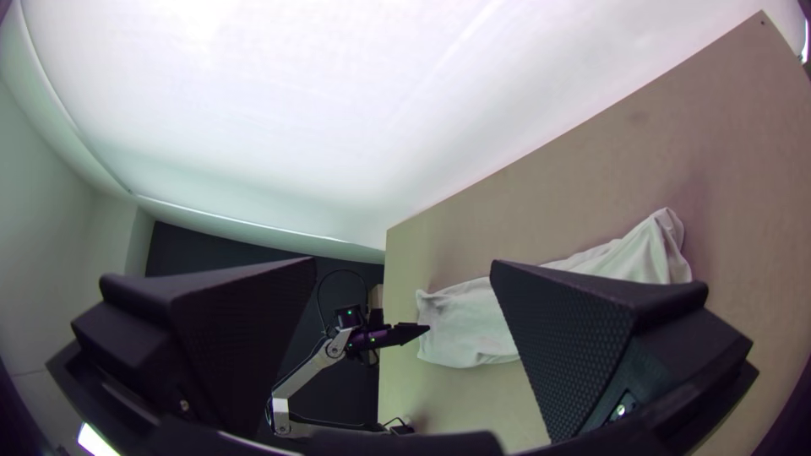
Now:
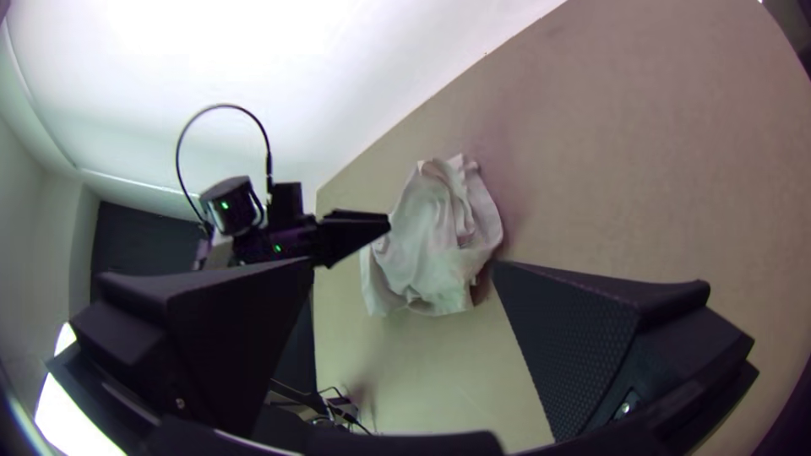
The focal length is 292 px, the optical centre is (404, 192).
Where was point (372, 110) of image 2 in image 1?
[450, 168]
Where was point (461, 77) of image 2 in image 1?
[542, 148]
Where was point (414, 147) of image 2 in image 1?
[493, 211]
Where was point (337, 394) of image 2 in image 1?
[400, 423]
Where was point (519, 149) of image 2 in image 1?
[596, 236]
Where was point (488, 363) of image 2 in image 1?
hidden
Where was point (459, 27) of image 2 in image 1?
[544, 101]
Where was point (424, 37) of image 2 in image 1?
[509, 110]
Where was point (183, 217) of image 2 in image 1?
[241, 239]
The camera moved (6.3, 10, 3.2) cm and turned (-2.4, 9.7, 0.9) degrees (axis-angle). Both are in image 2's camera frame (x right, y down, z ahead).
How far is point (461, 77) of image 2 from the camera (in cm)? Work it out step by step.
Same point in image 1: (542, 148)
Lens distortion: too large to triangulate
Estimated depth ≈ 47.5 cm
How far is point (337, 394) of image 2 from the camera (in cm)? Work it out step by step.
Same point in image 1: (400, 423)
Lens distortion: too large to triangulate
Estimated depth ≈ 64.3 cm
